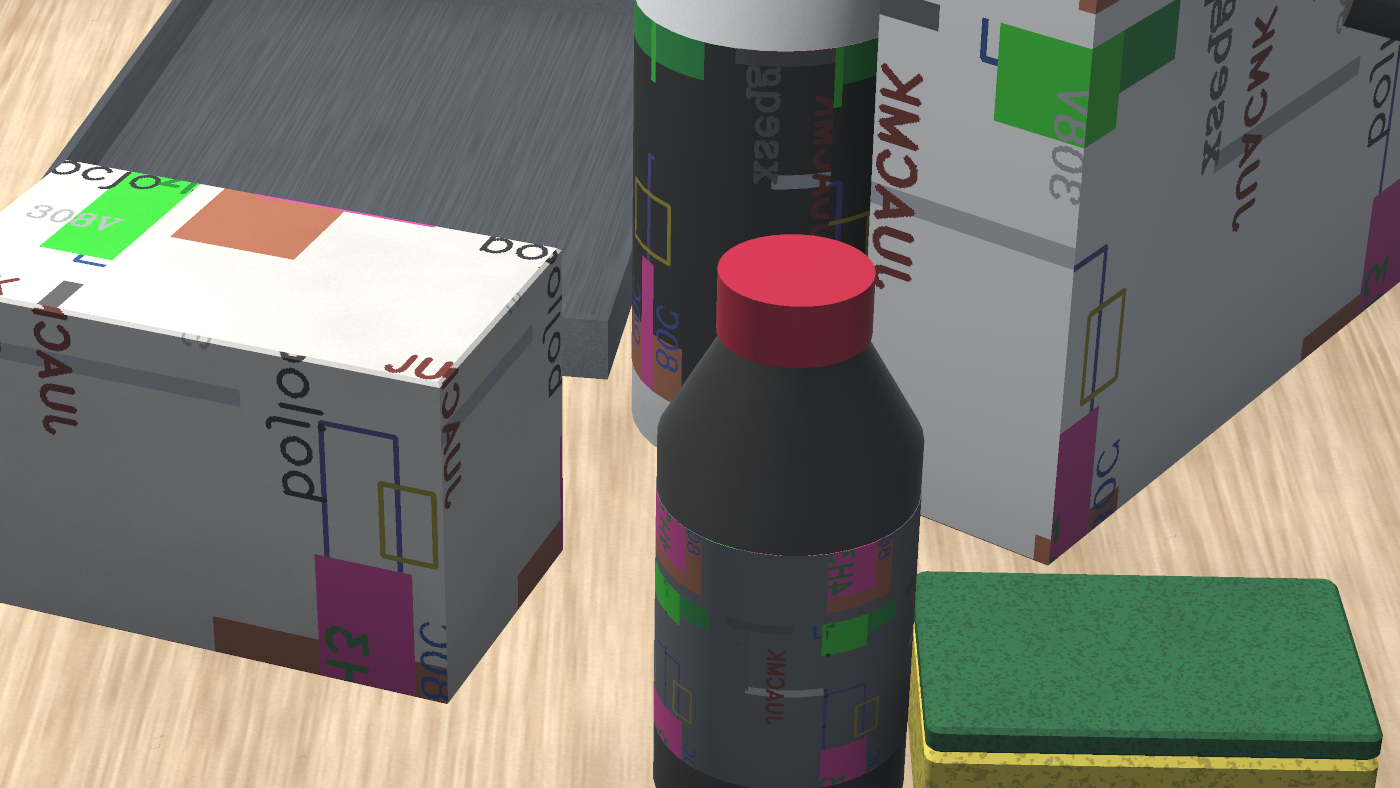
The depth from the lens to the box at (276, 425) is 25.7 inches.
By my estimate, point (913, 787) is 25.4 inches from the camera.
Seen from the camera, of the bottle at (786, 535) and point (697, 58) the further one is point (697, 58).
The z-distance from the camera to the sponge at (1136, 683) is 24.7 inches.
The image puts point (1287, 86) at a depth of 29.5 inches.
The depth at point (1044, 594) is 25.7 inches.
